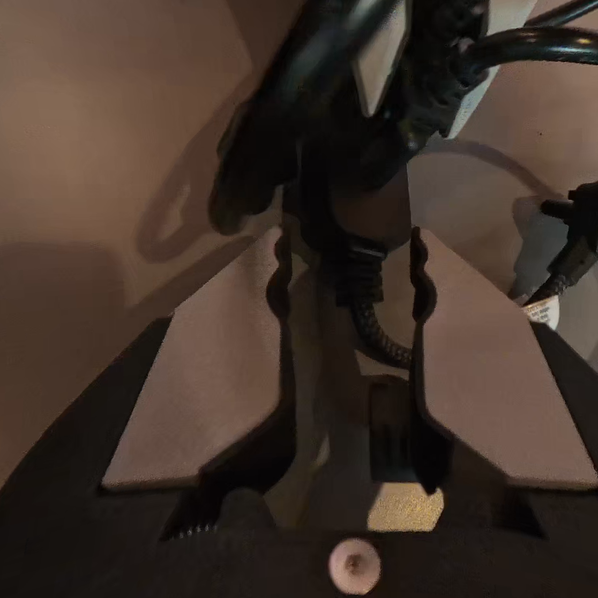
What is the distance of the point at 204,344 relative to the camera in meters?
0.09

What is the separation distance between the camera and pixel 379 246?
158 millimetres

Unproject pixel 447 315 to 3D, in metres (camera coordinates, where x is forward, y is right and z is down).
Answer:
(0.091, 0.033, 0.003)

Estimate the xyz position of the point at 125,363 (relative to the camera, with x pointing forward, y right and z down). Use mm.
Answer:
(88, -32, 11)

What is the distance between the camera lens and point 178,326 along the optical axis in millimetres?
96

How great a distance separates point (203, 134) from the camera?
0.20 meters

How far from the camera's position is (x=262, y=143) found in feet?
0.24

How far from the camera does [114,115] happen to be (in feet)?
0.64

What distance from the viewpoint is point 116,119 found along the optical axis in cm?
19.4

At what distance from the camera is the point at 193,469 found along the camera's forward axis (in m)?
0.07

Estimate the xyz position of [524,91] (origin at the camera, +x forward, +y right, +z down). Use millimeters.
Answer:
(217, 126, -117)

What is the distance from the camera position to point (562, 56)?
103 millimetres
